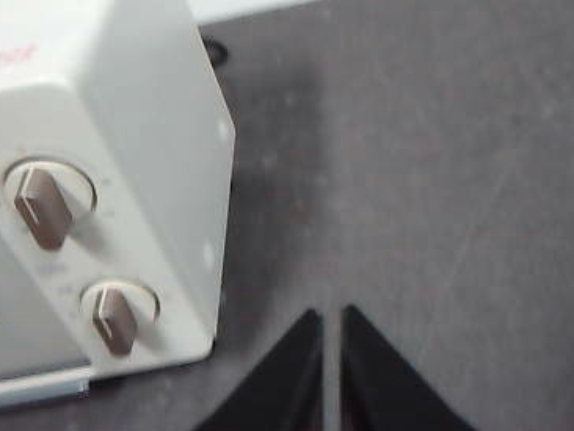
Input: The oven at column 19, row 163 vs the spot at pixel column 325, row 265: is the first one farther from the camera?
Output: No.
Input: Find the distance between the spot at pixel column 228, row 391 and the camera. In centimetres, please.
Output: Approx. 39.2 centimetres.
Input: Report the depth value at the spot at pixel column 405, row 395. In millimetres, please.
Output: Approx. 89 millimetres.
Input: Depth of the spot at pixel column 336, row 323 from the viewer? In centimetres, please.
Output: Approx. 40.6 centimetres.
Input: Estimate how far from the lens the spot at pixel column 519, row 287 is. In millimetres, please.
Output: Approx. 391 millimetres.
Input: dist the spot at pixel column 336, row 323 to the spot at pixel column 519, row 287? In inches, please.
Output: Approx. 4.1 inches.
